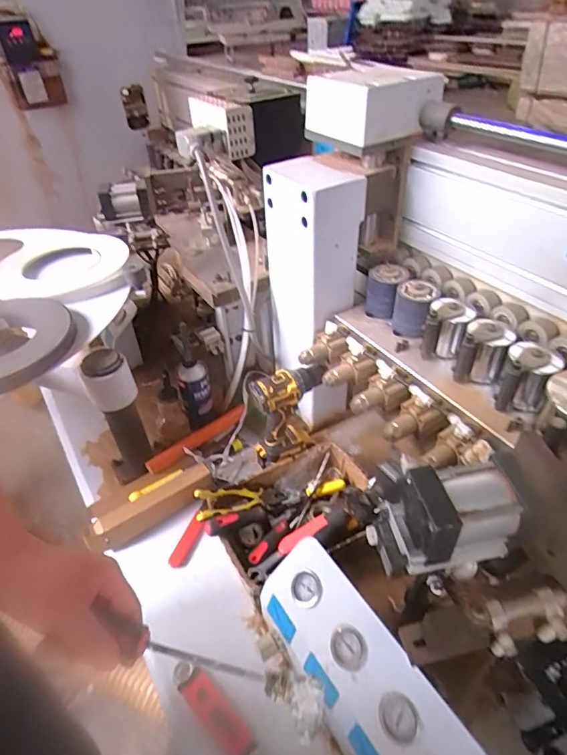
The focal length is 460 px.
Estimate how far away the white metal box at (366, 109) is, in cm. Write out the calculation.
Opposite edges: (305, 100), (443, 100)
Actual size ≈ 21.8 cm
Size in pixels = 443 - 305 = 138 px
Depth = focal length * actual size / size in pixels = 460 * 21.8 / 138 = 72.7 cm
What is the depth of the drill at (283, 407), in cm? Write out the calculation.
Opposite edges: (276, 370), (276, 462)
Actual size ≈ 17.4 cm
Size in pixels = 462 - 370 = 92 px
Depth = focal length * actual size / size in pixels = 460 * 17.4 / 92 = 87.0 cm
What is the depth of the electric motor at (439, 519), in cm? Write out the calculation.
Opposite edges: (372, 523), (520, 522)
Actual size ≈ 15.8 cm
Size in pixels = sqrt((520 - 372)^2 + (523 - 522)^2) = 148 px
Depth = focal length * actual size / size in pixels = 460 * 15.8 / 148 = 49.1 cm
